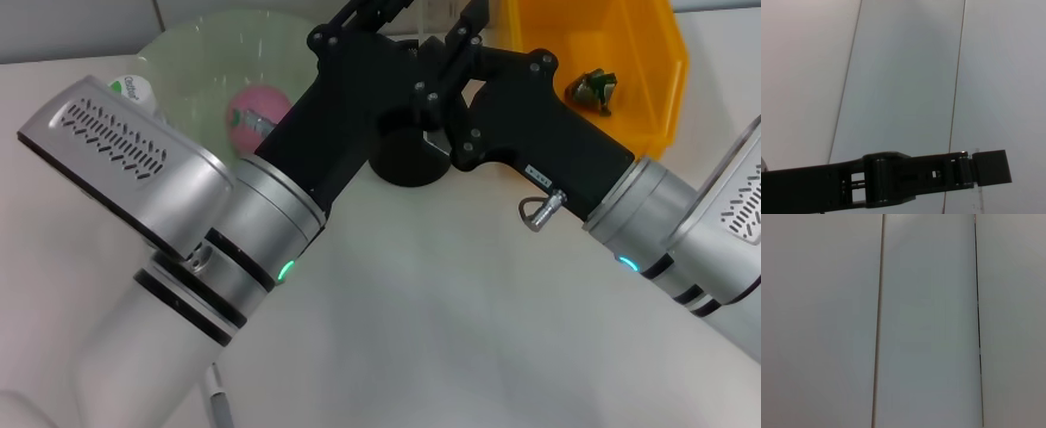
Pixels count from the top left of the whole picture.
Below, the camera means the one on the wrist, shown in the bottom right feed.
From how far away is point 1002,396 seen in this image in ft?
2.455

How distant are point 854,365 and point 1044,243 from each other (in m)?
0.577

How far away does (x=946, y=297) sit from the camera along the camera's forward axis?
71.6cm

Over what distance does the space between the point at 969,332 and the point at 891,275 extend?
0.312 metres

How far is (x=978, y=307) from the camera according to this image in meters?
0.848

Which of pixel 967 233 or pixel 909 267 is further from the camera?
pixel 967 233

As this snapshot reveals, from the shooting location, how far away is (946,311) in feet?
2.315

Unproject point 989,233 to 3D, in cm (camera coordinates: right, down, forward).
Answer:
(24.8, -25.3, 88.0)

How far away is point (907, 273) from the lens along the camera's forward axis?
2.010 feet

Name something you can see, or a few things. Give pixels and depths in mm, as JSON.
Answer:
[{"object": "grey wall panels", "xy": [929, 327], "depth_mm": 642}]

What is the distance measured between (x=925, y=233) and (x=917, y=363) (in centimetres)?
30.4

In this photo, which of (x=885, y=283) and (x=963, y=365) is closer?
(x=885, y=283)

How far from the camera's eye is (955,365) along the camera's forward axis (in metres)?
0.701

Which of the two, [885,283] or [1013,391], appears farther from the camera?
[1013,391]

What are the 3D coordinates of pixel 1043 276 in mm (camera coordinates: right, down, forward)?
(340, -109, 743)

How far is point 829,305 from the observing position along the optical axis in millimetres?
454

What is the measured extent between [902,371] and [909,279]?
0.189 m

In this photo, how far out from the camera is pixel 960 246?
820 mm
